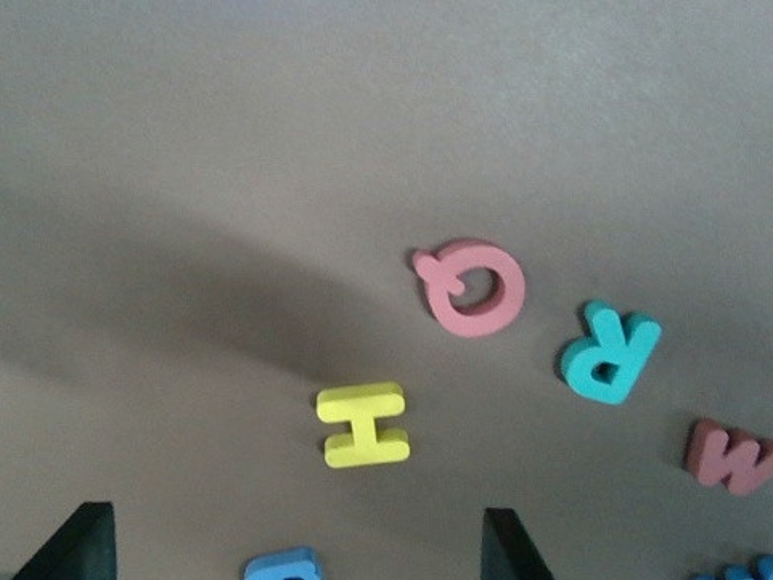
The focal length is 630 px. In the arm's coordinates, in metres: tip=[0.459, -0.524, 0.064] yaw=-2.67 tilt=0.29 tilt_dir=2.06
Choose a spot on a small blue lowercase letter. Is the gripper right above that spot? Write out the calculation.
Small blue lowercase letter: at (283, 579)
Where the gripper would land: (309, 400)
Offset right in the picture ~ -0.014 m
Offset up in the picture ~ -0.086 m
Picture right, in the arm's axes = (cos(yaw), sin(yaw)) = (cos(-2.67), sin(-2.67)) = (-0.891, -0.454)
Picture up, in the arm's axes = (-sin(yaw), cos(yaw)) = (0.454, -0.891)
Move = offset right * picture right + offset up * picture up = -0.014 * (-0.891, -0.454) + (-0.086) * (0.454, -0.891) = (-0.027, 0.083) m
Target = tip + move = (0.459, -0.524) + (-0.027, 0.083) = (0.432, -0.441) m
Length of the move = sqrt((-0.027)**2 + 0.083**2) = 0.087 m
Lined up (within 0.02 m)? 0.087 >= 0.02, so no
